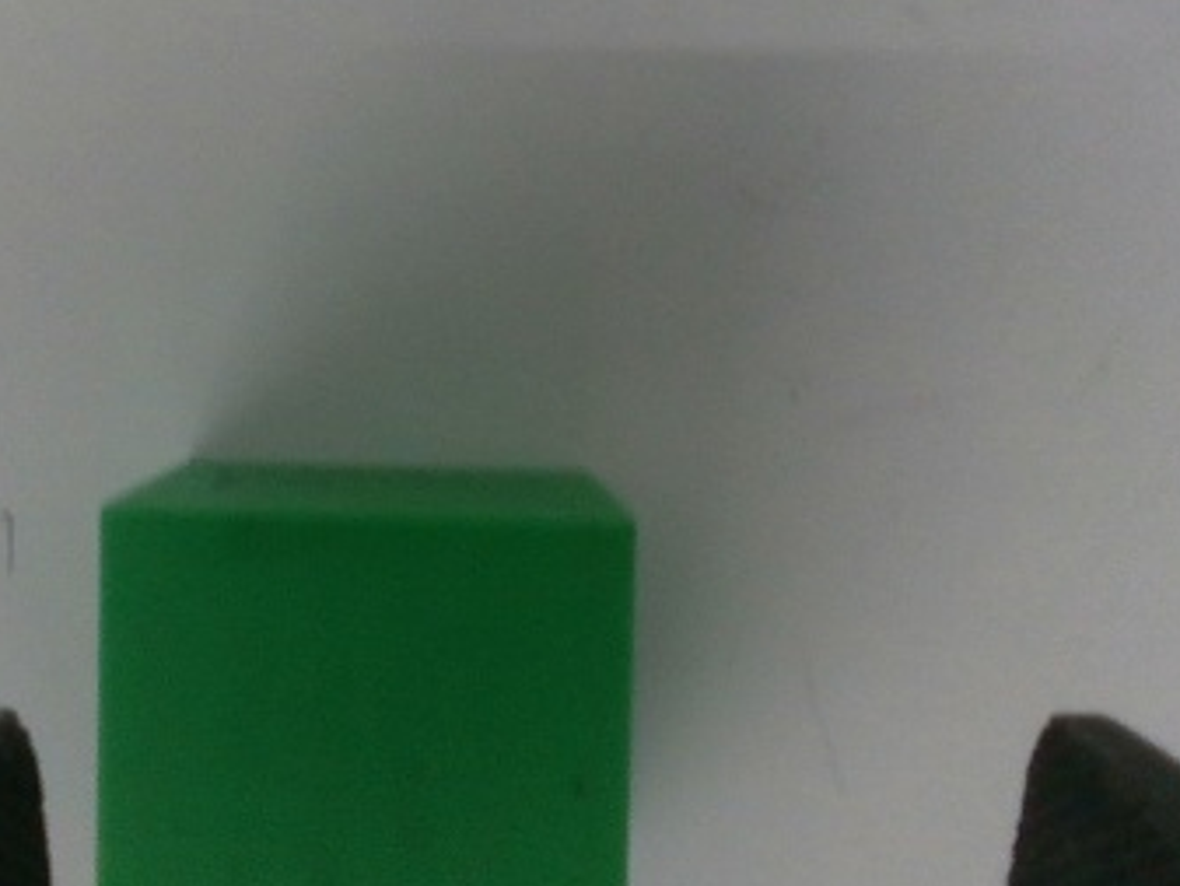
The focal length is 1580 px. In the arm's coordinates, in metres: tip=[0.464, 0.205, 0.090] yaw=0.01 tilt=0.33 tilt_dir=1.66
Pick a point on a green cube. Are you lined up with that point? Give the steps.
Green cube: pixel (362, 761)
Where the gripper would land: (518, 753)
Gap right in the image ~ -0.015 m
Gap up in the image ~ -0.001 m
Image right, in the arm's axes = (cos(yaw), sin(yaw)) = (cos(0.01), sin(0.01)) = (1.000, 0.010)
Image up, in the arm's axes = (-sin(yaw), cos(yaw)) = (-0.010, 1.000)
Move = gap right * image right + gap up * image up = -0.015 * (1.000, 0.010) + (-0.001) * (-0.010, 1.000) = (-0.015, -0.001) m
New position = tip + move = (0.464, 0.205) + (-0.015, -0.001) = (0.449, 0.204) m
Distance to move = sqrt((-0.015)**2 + (-0.001)**2) = 0.015 m
Lined up (within 0.02 m)? 0.015 < 0.02, so yes
